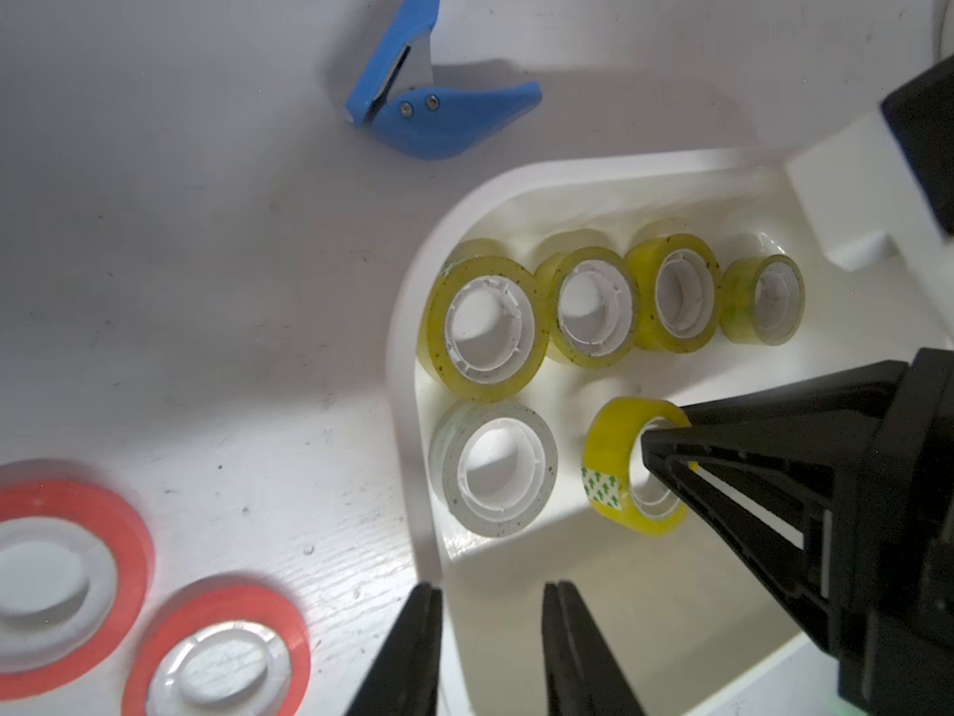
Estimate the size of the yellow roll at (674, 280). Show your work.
Actual span ≈ 4.5 cm
Opposite edges: (669, 236), (683, 352)
Apparent span = √((683 − 669)² + (352 − 236)²) = 117 px
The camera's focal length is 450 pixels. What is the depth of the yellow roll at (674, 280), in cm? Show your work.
Depth = focal length × actual span ÷ apparent span = 450 × 4.5 ÷ 117 = 17.3 cm
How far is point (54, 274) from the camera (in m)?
0.124
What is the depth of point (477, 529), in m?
0.156
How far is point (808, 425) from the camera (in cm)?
12.9
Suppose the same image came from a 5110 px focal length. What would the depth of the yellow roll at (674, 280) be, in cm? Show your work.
Depth = focal length × actual span ÷ apparent span = 5110 × 4.5 ÷ 117 = 196.5 cm
